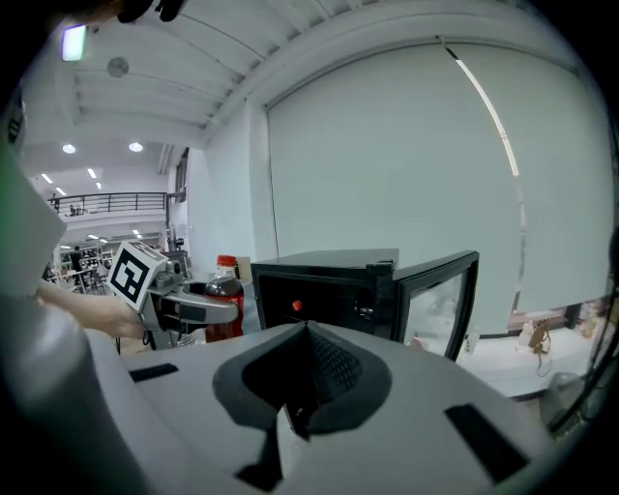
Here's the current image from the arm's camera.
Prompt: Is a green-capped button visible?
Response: no

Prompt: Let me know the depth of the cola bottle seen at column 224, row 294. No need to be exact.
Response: 19 cm

